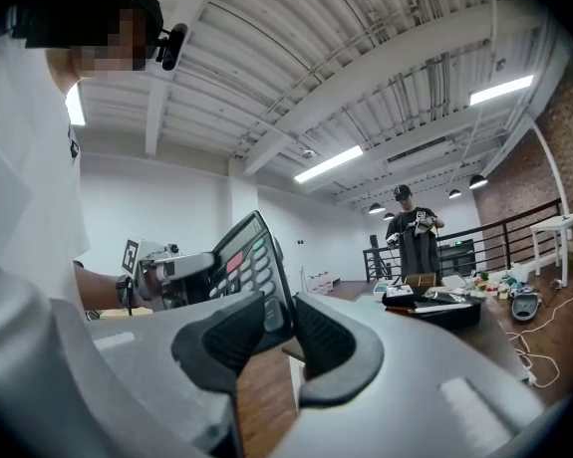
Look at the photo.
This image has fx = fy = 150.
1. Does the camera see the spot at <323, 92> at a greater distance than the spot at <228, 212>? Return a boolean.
False
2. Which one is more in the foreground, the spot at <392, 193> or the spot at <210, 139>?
The spot at <210, 139> is closest.
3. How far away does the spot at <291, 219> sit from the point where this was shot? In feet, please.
Approximately 12.0 feet.
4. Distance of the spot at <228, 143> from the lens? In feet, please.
Somewhere near 7.4 feet.
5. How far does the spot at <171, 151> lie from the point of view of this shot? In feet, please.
Looks like 6.3 feet.
